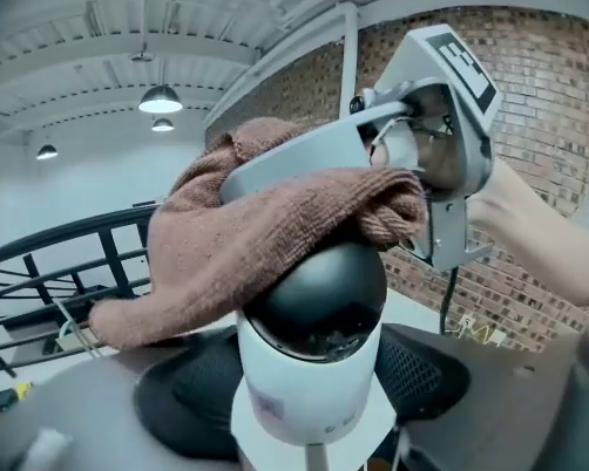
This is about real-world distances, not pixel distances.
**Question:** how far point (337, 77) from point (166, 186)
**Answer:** I'd say 5.53 meters.

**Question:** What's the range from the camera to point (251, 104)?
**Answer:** The depth is 2.36 meters.

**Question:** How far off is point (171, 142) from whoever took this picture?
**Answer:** Point (171, 142) sits about 4.41 meters away.

